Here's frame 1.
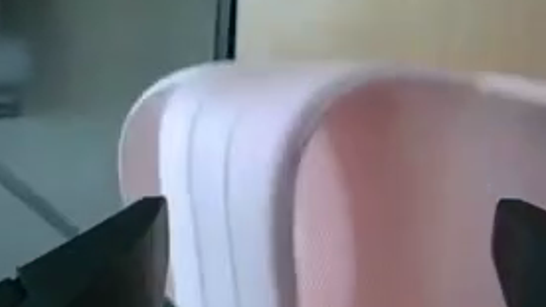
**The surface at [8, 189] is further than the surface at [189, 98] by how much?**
103.9 inches

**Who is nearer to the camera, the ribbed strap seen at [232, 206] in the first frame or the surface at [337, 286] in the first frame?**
The ribbed strap seen at [232, 206] in the first frame

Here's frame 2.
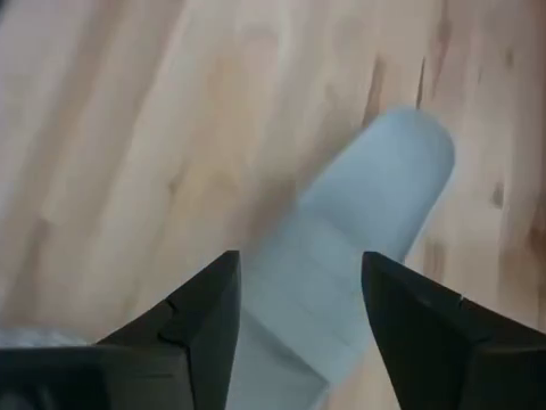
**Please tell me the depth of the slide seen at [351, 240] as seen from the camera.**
10.4 inches

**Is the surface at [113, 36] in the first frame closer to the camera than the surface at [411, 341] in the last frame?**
No

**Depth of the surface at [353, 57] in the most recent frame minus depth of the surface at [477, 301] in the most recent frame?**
1.9 inches

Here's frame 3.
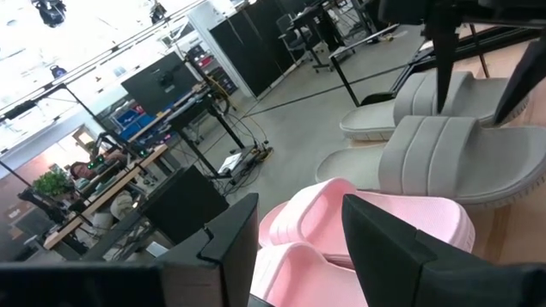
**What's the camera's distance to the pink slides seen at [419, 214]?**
10.0 inches

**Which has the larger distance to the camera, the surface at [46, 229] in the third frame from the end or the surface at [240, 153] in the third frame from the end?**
The surface at [46, 229] in the third frame from the end

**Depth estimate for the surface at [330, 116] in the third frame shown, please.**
120.7 inches

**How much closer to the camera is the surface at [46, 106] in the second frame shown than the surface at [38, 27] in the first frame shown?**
85.5 inches

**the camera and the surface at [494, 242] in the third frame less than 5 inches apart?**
No

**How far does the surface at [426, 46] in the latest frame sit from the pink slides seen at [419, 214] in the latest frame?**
24.2 inches

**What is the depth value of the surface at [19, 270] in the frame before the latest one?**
10.4 inches

